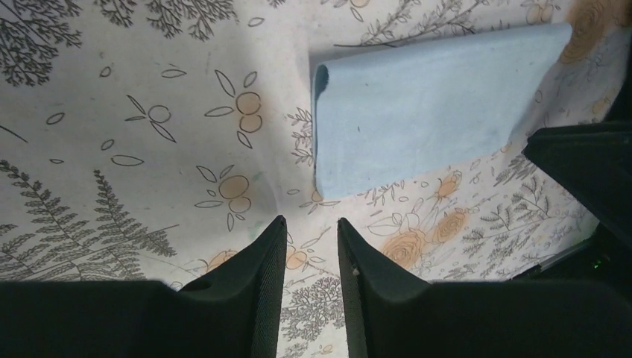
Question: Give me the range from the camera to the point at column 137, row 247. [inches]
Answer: Around 5.2 inches.

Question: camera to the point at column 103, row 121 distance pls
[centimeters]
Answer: Maybe 10.5 centimeters.

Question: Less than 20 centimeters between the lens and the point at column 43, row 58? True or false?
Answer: True.

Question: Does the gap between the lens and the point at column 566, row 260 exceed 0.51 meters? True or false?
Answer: False.

